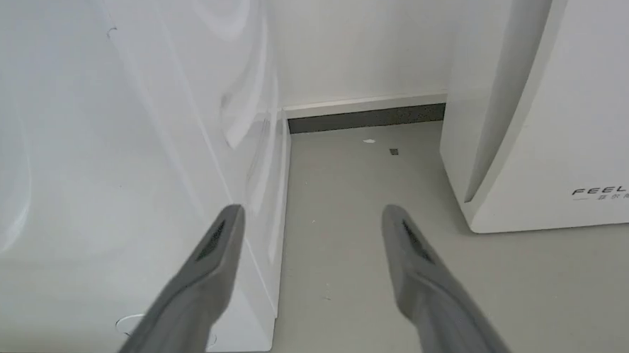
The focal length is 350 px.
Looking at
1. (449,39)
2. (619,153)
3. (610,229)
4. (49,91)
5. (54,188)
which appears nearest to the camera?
(49,91)

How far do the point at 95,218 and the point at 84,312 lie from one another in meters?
0.177

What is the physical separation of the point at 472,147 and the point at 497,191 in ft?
0.227

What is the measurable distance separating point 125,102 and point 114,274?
19.1 centimetres

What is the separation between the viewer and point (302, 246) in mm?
582

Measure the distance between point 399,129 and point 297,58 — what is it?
0.271m

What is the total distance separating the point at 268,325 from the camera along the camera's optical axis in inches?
16.19

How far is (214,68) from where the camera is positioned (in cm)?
31.0

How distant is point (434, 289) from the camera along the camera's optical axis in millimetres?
80

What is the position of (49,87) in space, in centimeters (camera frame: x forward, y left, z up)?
(18.4, 14.2, 4.8)

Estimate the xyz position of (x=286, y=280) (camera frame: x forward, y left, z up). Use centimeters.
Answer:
(53.7, 4.4, -16.2)

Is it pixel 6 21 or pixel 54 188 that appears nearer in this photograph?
pixel 6 21

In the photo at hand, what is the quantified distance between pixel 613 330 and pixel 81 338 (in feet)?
2.181

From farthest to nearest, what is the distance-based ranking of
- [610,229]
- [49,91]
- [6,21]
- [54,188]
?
[610,229] → [54,188] → [49,91] → [6,21]

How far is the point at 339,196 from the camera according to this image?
662 mm

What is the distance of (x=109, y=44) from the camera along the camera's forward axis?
169 mm

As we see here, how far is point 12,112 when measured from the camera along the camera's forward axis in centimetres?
21.6

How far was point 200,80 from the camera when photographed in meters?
0.270

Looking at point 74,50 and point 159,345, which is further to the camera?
point 74,50

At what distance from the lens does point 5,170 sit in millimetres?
249

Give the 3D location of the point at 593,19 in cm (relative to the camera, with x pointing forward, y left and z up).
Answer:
(30.8, -24.2, 13.7)

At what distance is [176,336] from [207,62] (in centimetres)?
26.2

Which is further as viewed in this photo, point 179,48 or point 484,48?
point 484,48
